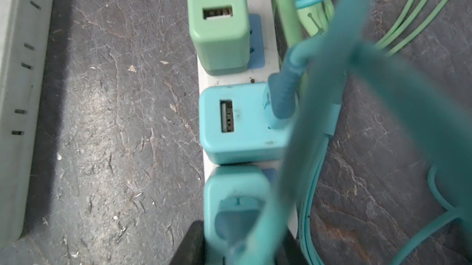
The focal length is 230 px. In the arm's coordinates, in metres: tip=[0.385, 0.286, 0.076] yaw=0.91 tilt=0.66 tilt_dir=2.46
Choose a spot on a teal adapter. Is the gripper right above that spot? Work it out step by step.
Teal adapter: pixel (239, 138)
Spot straight below the gripper: (236, 236)
Gap right in the image: about 0.000 m
Gap up in the image: about 0.037 m
Image right, in the arm's axes = (cos(yaw), sin(yaw)) = (cos(0.91), sin(0.91)) = (0.614, 0.790)
Image up, in the arm's axes = (-sin(yaw), cos(yaw)) = (-0.790, 0.614)
Move = gap right * image right + gap up * image up = 0.000 * (0.614, 0.790) + 0.037 * (-0.790, 0.614) = (-0.029, 0.023) m
New position = tip + move = (0.385, 0.286) + (-0.029, 0.023) = (0.356, 0.309) m
Distance to move = sqrt((-0.029)^2 + 0.023^2) = 0.037 m
Lined up (within 0.02 m)? 0.037 >= 0.02, so no
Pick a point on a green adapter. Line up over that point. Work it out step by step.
Green adapter: pixel (218, 19)
Spot straight below the gripper: (236, 236)
Gap right in the image: about -0.008 m
Gap up in the image: about 0.084 m
Image right, in the arm's axes = (cos(yaw), sin(yaw)) = (cos(0.91), sin(0.91)) = (0.614, 0.790)
Image up, in the arm's axes = (-sin(yaw), cos(yaw)) = (-0.790, 0.614)
Move = gap right * image right + gap up * image up = -0.008 * (0.614, 0.790) + 0.084 * (-0.790, 0.614) = (-0.071, 0.045) m
New position = tip + move = (0.385, 0.286) + (-0.071, 0.045) = (0.314, 0.331) m
Distance to move = sqrt((-0.071)^2 + 0.045^2) = 0.084 m
Already lined up (within 0.02 m)? 0.084 >= 0.02, so no
